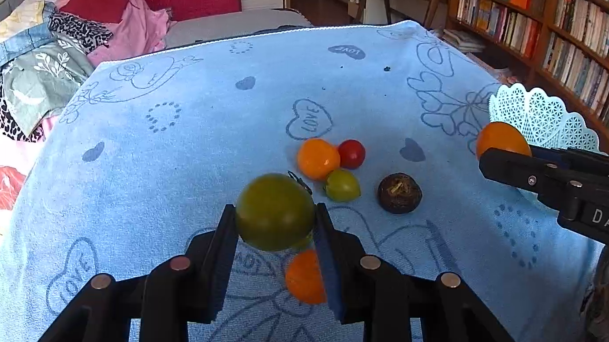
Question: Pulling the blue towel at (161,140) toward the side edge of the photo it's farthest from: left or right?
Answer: right

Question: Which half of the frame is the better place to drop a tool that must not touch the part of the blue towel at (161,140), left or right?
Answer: right

